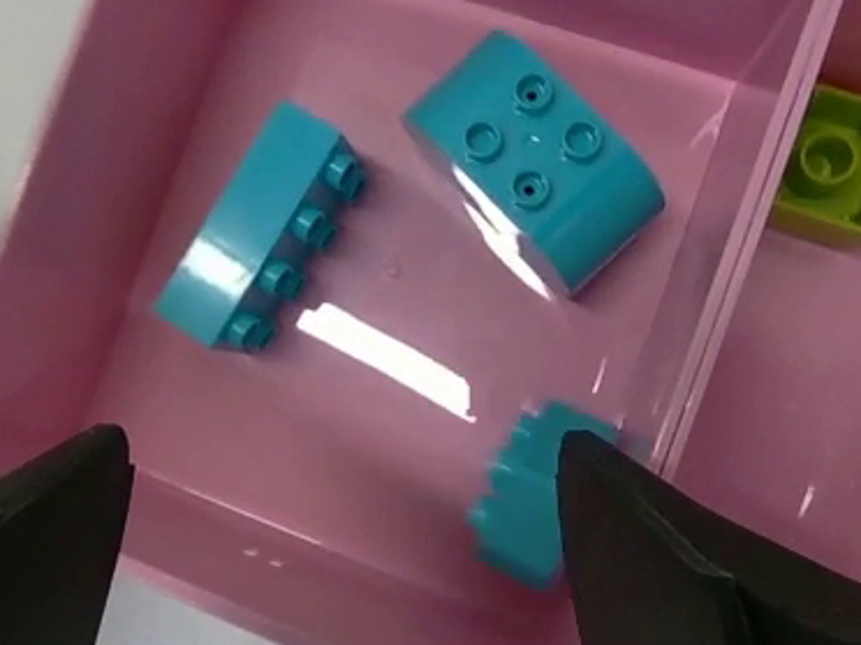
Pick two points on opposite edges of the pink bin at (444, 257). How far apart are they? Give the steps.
Actual size ~ 15.1 cm
Endpoints: (54, 106), (707, 359)
Size in the image = sqrt((707 - 54)**2 + (359 - 106)**2) = 700 px
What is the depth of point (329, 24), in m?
0.262
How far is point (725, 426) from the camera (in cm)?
23.6
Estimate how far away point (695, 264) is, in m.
0.208
